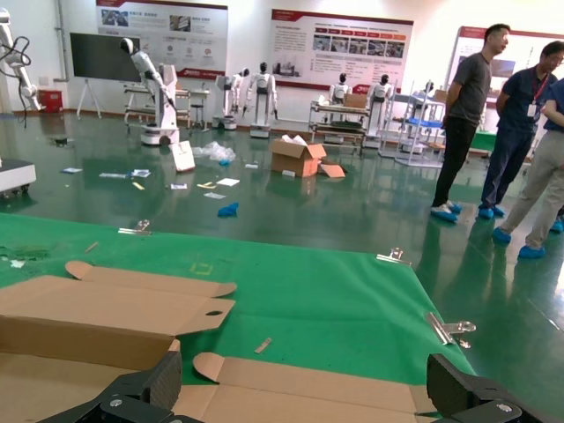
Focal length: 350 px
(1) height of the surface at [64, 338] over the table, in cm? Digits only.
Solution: 3.5
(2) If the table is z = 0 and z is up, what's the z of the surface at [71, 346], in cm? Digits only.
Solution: 2.3
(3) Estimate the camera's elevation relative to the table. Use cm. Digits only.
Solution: 34.8
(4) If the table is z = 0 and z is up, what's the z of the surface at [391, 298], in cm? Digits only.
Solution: 0.0
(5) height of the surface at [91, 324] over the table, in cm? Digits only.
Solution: 5.5
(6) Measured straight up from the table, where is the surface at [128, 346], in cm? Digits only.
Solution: 3.4
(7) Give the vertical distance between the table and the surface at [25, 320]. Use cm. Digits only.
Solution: 5.3
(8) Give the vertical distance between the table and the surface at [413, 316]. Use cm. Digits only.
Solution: 0.0
